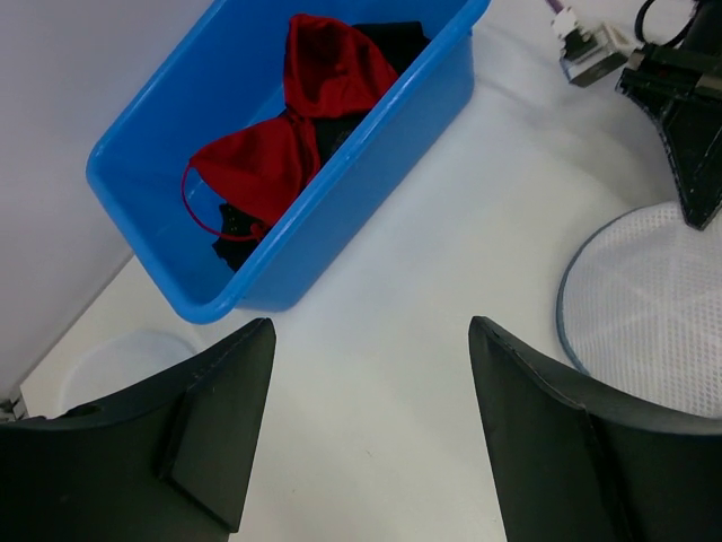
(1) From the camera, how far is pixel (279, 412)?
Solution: Estimated at 451 mm.
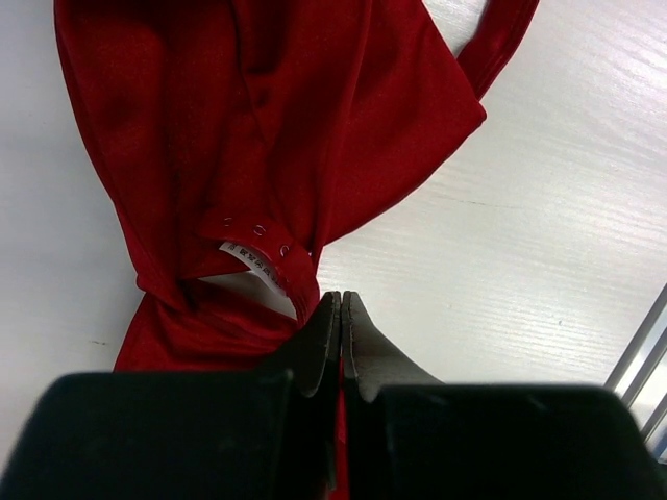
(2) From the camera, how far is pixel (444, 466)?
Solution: Estimated at 30 mm.
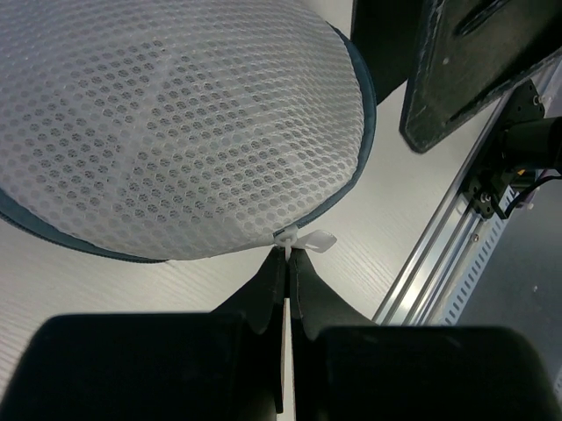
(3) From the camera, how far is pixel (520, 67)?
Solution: Estimated at 106 mm.
